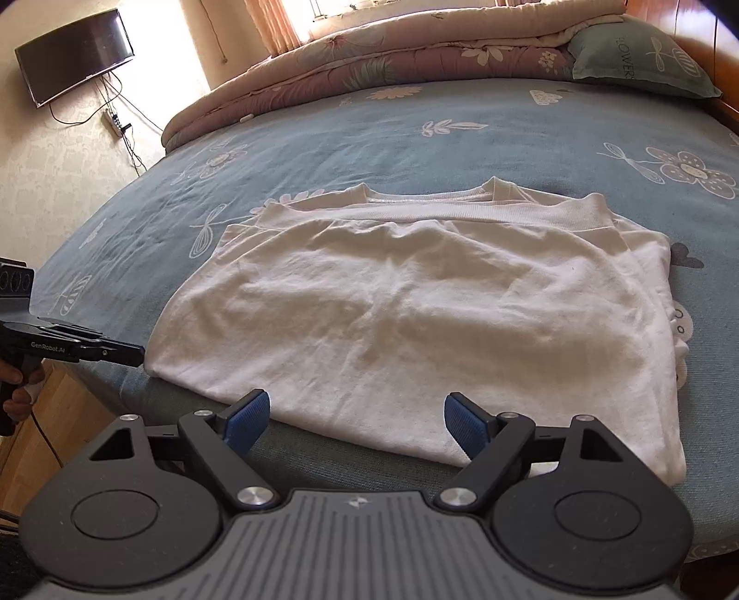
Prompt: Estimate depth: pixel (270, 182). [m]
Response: 0.51 metres

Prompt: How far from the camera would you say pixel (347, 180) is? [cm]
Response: 44 centimetres

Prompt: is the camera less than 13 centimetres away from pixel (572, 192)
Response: no

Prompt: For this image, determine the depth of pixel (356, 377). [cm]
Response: 22 centimetres

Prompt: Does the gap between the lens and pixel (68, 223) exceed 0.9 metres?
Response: yes

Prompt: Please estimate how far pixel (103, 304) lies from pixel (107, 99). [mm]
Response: 1822 millimetres

